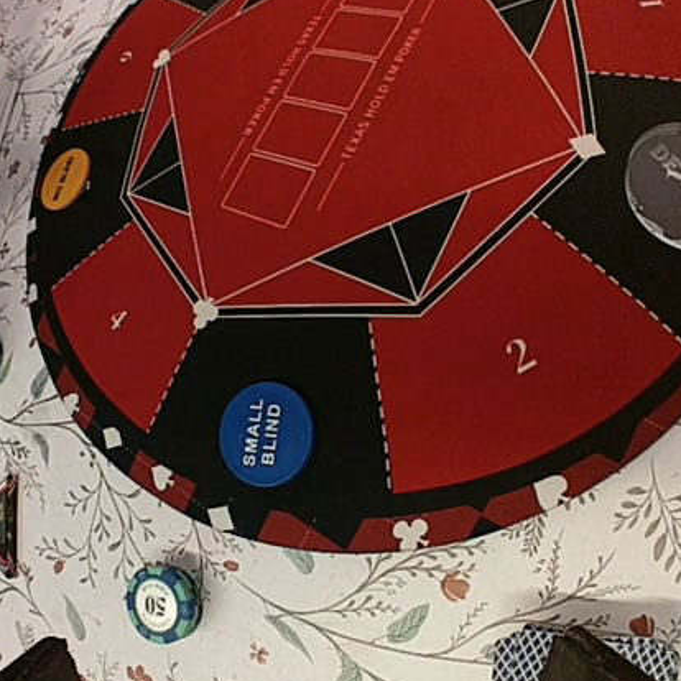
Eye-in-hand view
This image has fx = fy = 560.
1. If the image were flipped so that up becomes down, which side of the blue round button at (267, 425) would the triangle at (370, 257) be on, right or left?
Right
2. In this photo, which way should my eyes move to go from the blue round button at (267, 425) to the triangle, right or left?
Right
